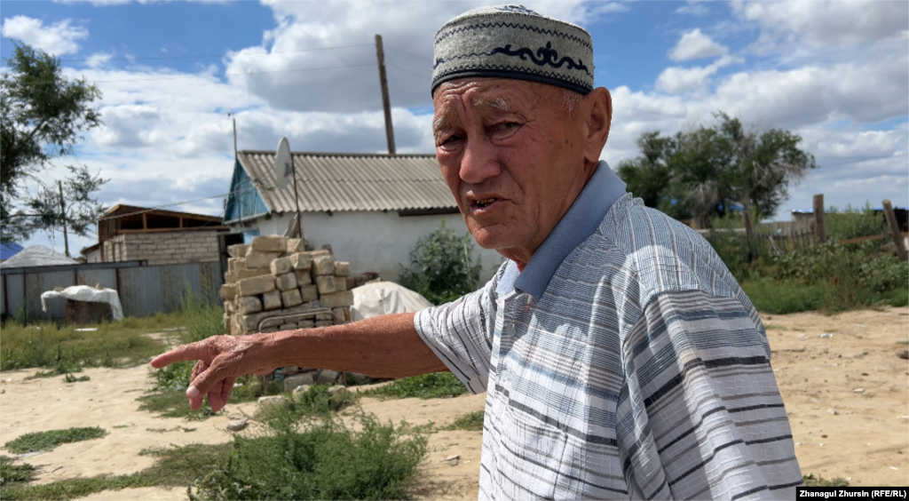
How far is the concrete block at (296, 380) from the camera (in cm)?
845.3
